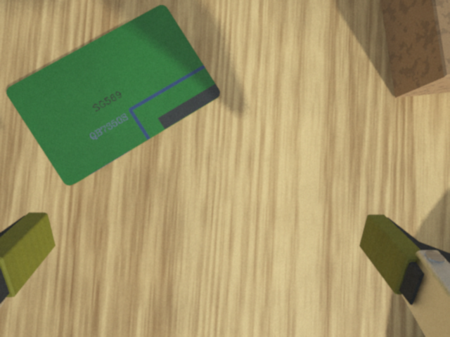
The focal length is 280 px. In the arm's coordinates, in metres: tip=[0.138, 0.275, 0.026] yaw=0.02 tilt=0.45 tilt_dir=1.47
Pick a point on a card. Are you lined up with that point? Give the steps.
Card: at (113, 94)
Going straight down, the gripper lands at: (207, 217)
Offset right in the image ≈ -0.046 m
Offset up in the image ≈ 0.059 m
Image right, in the arm's axes = (cos(yaw), sin(yaw)) = (cos(0.02), sin(0.02)) = (1.000, 0.020)
Image up, in the arm's axes = (-sin(yaw), cos(yaw)) = (-0.020, 1.000)
Move = offset right × image right + offset up × image up = -0.046 × (1.000, 0.020) + 0.059 × (-0.020, 1.000) = (-0.047, 0.058) m
Goal = tip + move = (0.138, 0.275) + (-0.047, 0.058) = (0.091, 0.333) m
Length of the move = √((-0.047)² + 0.058²) = 0.075 m
Lined up (within 0.02 m)? 0.075 ≥ 0.02, so no
